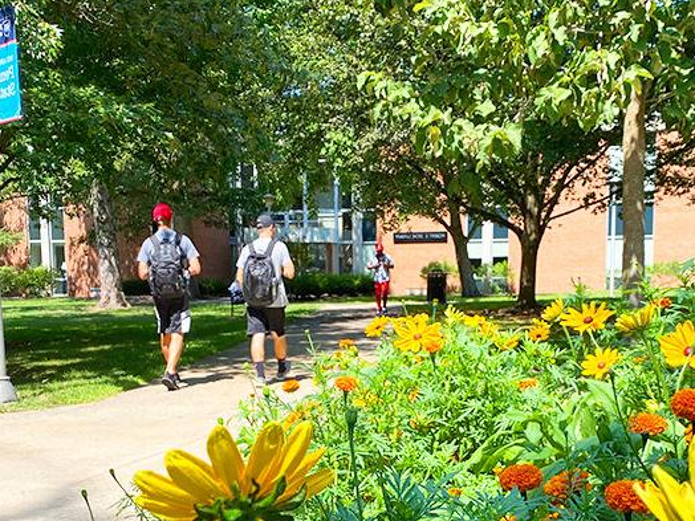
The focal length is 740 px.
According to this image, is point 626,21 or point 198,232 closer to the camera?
point 626,21

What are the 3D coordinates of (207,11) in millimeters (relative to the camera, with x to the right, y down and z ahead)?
(-1775, -3178, 9697)

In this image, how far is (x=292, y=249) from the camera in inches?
1404

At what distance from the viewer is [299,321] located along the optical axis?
18.2 m

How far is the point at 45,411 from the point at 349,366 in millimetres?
4388

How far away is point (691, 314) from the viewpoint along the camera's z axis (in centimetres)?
331

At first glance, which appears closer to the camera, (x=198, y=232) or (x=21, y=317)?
(x=21, y=317)

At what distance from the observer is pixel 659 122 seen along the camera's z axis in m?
13.4

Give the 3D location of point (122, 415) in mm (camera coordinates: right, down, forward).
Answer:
(-2051, 1425, 6820)

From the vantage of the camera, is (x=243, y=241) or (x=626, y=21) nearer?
(x=626, y=21)

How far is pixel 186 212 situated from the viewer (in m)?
26.1

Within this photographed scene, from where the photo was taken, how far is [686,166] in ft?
55.7

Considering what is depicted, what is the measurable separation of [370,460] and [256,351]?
16.6ft

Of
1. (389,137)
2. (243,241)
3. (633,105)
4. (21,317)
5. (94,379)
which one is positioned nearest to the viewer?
(633,105)

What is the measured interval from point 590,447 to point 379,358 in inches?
86.3

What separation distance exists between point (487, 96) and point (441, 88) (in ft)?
2.22

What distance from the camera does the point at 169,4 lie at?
31.5ft

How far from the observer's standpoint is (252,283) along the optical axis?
7772 millimetres

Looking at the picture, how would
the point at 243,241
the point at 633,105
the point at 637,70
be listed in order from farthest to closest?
the point at 243,241, the point at 633,105, the point at 637,70

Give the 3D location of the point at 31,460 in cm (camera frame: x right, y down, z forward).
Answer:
(-223, 142, 530)

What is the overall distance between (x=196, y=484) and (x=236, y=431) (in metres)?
3.83

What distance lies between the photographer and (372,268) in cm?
1663

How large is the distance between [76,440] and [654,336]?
15.1 feet
